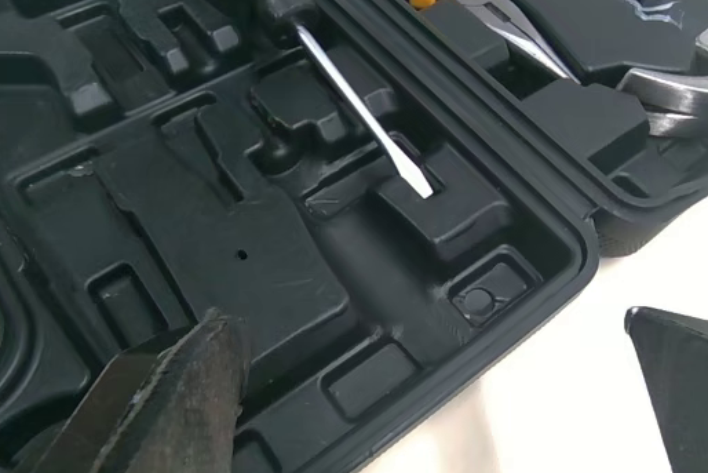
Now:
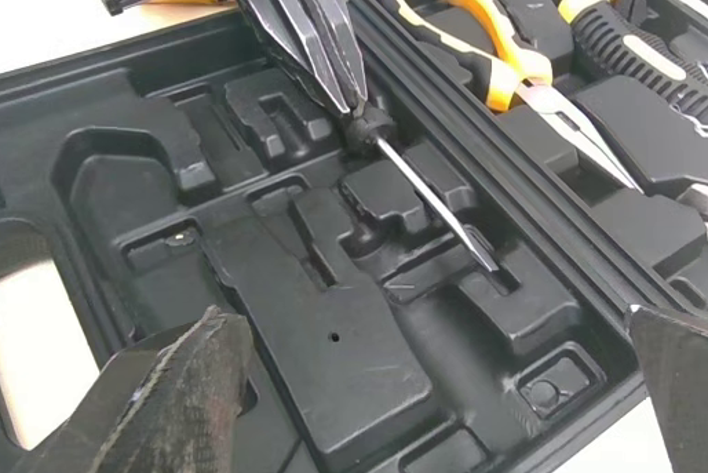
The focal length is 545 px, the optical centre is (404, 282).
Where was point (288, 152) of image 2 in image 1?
[194, 67]
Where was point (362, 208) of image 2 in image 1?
[273, 119]
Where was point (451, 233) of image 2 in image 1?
[374, 141]
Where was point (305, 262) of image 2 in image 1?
[214, 182]
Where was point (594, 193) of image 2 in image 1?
[526, 87]
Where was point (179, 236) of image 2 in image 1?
[79, 166]
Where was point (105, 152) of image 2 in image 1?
out of view
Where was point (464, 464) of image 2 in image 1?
[393, 378]
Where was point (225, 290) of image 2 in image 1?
[125, 215]
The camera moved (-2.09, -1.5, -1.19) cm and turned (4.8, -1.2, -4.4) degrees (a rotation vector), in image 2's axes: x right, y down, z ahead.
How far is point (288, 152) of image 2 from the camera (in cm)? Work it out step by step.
Same point in image 1: (194, 67)
Lens distortion: small
Without the rotation = (194, 67) rotated by (-4.8, 1.2, 4.4) degrees = (228, 105)
Parallax in x = 228 - 288 = -60 px
Pixels from centre = 228 - 404 = -176 px
Depth = (focal length · move right - pixels from centre · move ahead) / parallax = (545 · (-2.09) - (-176) · (-1.19)) / (-60) = (-1139.05 - 209.44) / (-60) = -1348.49 / (-60) = 22.5 cm
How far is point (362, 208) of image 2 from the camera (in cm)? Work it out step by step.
Same point in image 1: (273, 119)
Lens distortion: small
Without the rotation = (273, 119) rotated by (-4.8, 1.2, 4.4) degrees = (299, 159)
Parallax in x = 299 - 362 = -63 px
Pixels from centre = 299 - 404 = -105 px
Depth = (focal length · move right - pixels from centre · move ahead) / parallax = (545 · (-2.09) - (-105) · (-1.19)) / (-63) = (-1139.05 - 124.95) / (-63) = -1264 / (-63) = 20.1 cm
